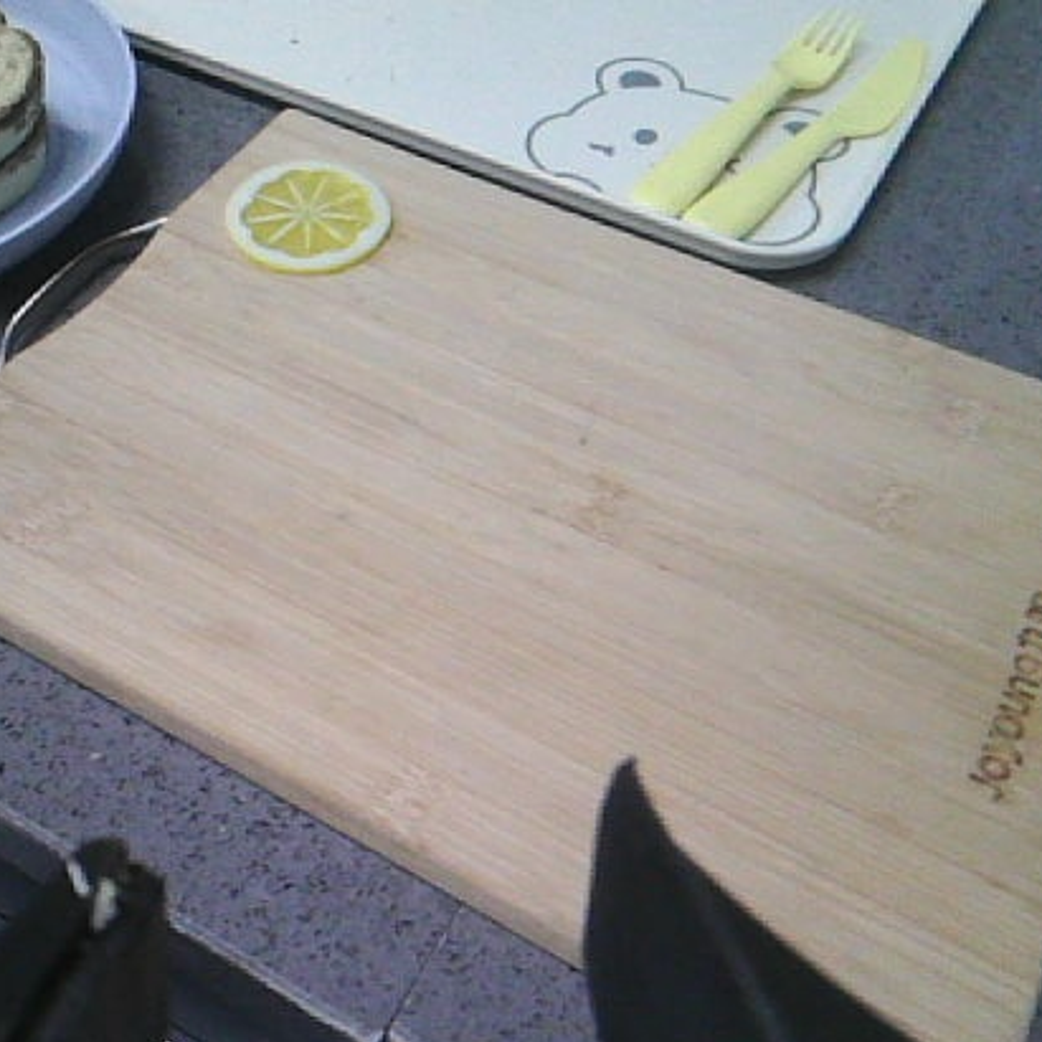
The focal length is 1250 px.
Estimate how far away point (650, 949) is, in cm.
9.6
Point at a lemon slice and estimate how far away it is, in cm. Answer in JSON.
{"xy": [308, 216], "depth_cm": 43.4}
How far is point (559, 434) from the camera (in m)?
0.38
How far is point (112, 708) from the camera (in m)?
0.34
